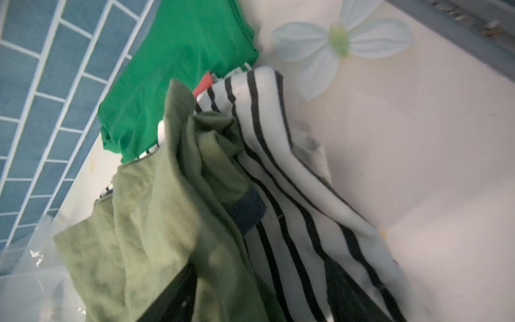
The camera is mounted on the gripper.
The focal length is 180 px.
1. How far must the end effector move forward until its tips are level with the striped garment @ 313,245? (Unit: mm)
13 mm
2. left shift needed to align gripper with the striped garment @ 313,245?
no
